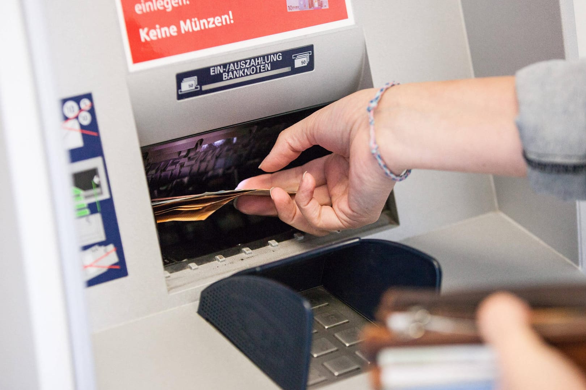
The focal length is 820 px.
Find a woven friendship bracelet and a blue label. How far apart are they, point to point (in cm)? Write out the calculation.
Woven friendship bracelet: pixel (373, 138), depth ≈ 55.6 cm
Blue label: pixel (92, 193), depth ≈ 54.7 cm
Offset in the image plane ≈ 19.1 cm
Depth offset = 55.6 - 54.7 = 0.9 cm
Total distance = sqrt(offset in the image plane^2 + depth offset^2) = sqrt(19.1^2 + 0.9^2) = 19.1 cm
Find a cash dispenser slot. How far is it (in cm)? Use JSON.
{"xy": [219, 174], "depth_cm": 66.3}
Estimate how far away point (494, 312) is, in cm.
36.4
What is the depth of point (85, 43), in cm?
54.3
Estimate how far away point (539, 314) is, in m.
0.365
